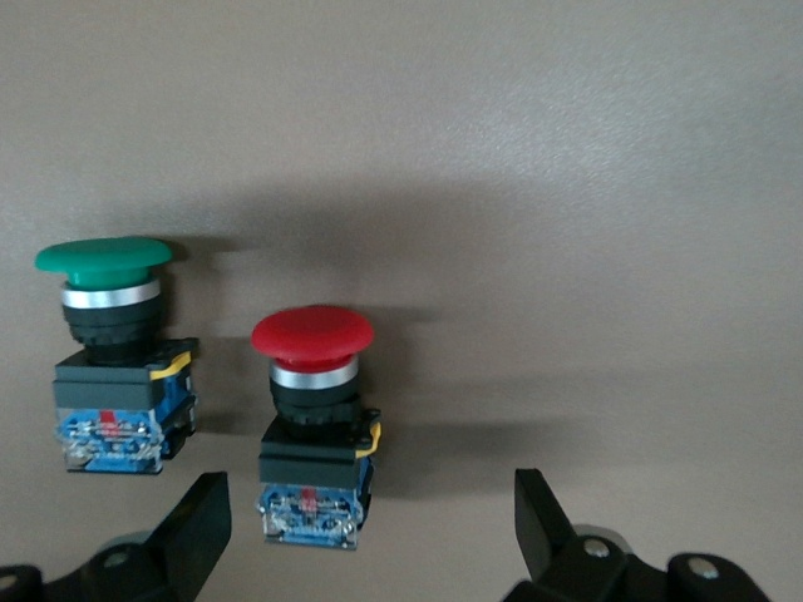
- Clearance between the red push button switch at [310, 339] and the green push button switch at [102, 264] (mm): 39
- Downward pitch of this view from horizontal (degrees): 76
